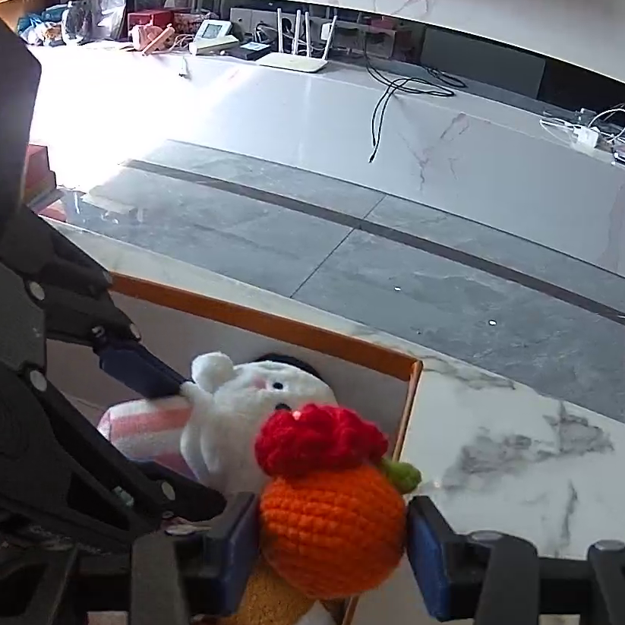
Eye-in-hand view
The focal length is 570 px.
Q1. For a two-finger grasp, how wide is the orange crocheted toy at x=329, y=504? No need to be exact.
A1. Around 0.03 meters across.

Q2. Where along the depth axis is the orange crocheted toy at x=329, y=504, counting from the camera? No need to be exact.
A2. Roughly 0.13 meters from the viewpoint.

